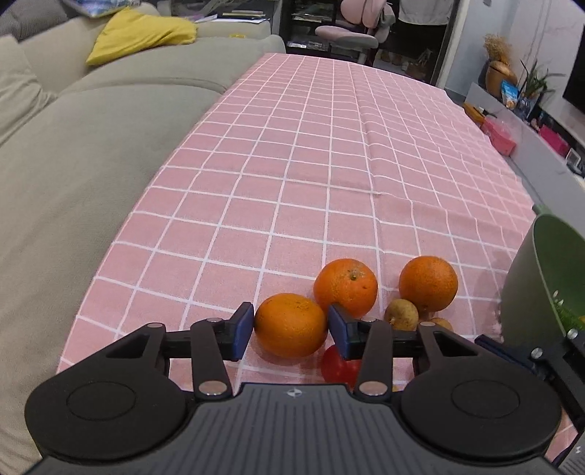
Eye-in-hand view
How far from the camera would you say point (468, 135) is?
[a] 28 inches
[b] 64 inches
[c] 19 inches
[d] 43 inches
c
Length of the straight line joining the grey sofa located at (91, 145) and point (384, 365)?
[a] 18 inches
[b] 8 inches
a
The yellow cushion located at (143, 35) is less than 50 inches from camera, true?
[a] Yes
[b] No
a
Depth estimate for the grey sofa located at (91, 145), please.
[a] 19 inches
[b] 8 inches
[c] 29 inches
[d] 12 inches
d
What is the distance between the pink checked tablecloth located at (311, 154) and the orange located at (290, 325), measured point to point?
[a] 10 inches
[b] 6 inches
a
